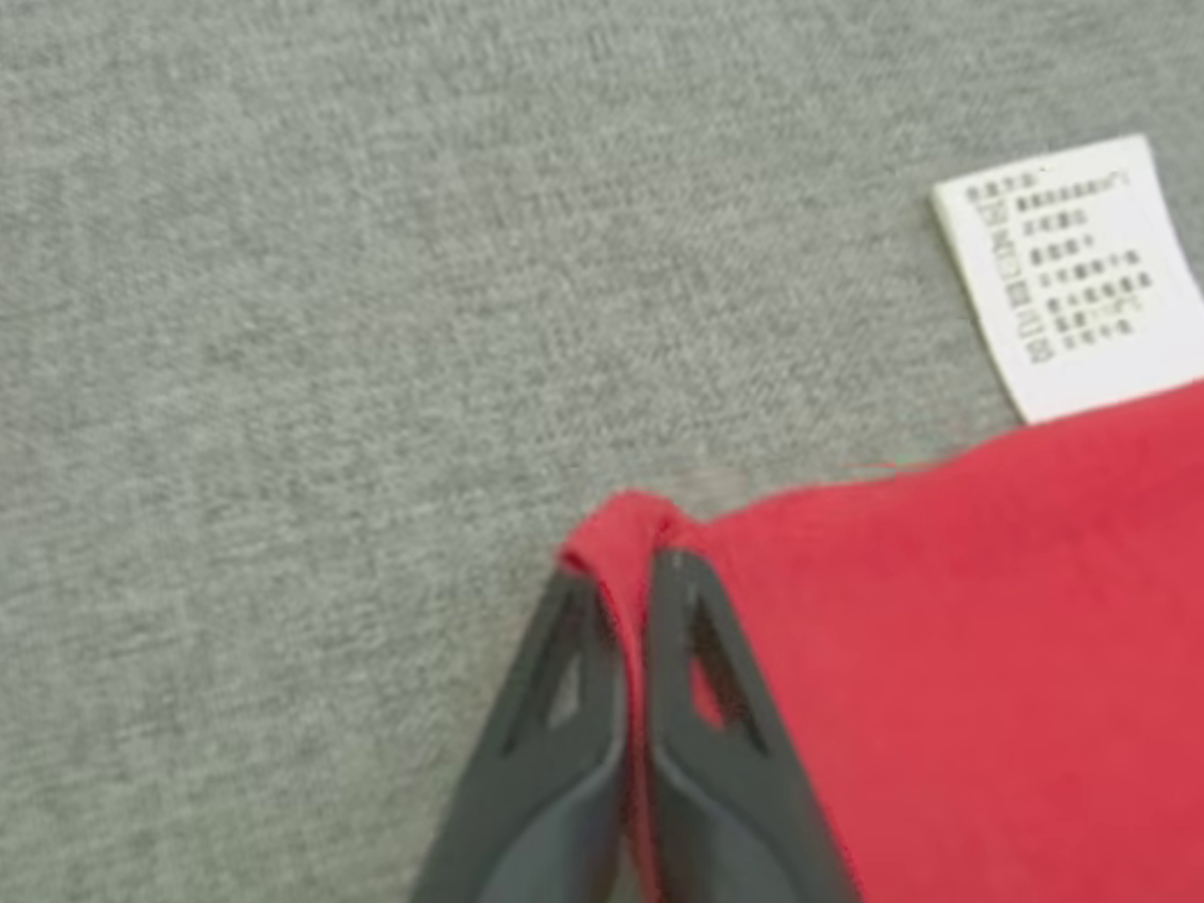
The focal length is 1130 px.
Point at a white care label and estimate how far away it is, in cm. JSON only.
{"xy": [1082, 279], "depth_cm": 12.3}
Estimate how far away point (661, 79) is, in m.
0.127
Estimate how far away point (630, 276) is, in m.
0.119
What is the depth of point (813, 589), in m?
0.111
